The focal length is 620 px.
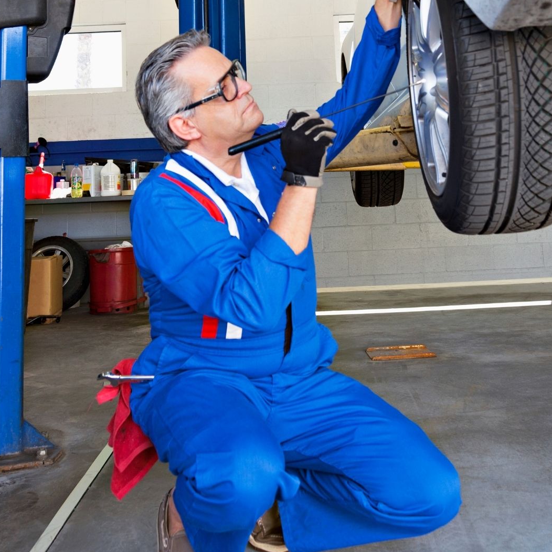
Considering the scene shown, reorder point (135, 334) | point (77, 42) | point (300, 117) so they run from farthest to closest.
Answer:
point (77, 42)
point (135, 334)
point (300, 117)

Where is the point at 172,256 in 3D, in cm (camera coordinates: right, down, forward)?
(-18, -3, 106)

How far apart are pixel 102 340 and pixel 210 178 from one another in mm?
2660

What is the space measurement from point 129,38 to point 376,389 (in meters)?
4.60

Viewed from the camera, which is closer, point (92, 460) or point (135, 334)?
point (92, 460)

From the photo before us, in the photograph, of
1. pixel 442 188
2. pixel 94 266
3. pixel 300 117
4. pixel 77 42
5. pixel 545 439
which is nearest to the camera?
pixel 300 117

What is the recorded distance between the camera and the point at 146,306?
5.31 metres

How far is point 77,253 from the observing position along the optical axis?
16.7ft

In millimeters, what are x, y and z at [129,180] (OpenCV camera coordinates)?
(-1184, -776, 4990)

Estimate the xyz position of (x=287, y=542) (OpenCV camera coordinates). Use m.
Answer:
(0.02, 0.49, 1.17)

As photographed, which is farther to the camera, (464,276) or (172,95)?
(464,276)

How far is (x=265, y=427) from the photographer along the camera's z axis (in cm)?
103

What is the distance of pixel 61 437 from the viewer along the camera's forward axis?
1.98m

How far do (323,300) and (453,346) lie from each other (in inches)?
81.4

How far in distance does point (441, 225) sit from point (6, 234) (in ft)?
15.0

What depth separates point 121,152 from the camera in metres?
5.66

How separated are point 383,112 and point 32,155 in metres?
3.95

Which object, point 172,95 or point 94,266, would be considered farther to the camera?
point 94,266

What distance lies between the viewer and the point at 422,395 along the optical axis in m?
2.26

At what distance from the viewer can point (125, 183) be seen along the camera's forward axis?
5.01 meters

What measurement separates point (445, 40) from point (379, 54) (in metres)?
0.27

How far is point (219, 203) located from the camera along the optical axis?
1.14 metres

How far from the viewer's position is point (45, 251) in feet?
17.0
